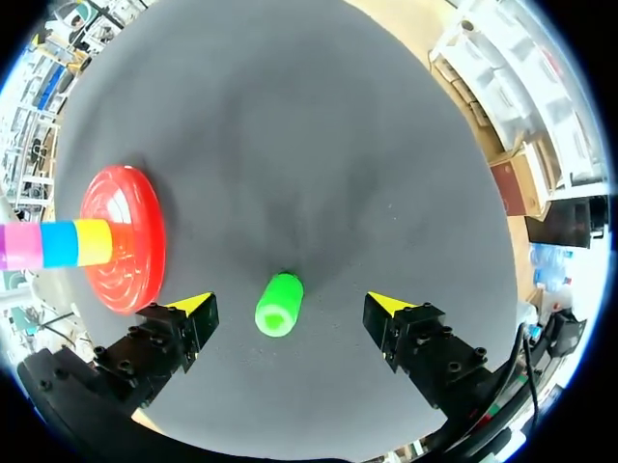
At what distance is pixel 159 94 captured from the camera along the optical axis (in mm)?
169

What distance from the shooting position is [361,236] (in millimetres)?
154

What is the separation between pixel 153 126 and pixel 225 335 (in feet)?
0.784

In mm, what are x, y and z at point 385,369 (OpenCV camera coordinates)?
(88, 145, 153)

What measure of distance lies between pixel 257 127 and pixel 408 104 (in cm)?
14.2

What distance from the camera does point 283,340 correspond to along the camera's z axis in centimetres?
16.1

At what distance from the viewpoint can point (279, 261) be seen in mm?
160

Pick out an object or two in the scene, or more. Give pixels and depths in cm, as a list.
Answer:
- green cylinder (277, 305): 10.8 cm

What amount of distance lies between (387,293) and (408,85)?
0.654 feet

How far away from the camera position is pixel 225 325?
166 mm

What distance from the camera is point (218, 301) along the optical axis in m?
0.166

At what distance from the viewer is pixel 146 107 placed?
17.2cm

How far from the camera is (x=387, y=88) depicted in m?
0.147

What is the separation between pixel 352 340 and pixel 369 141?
0.564ft

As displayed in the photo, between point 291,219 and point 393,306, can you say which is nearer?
point 393,306

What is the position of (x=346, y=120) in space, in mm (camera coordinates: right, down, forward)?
(41, -88, 152)

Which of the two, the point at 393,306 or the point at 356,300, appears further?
the point at 356,300
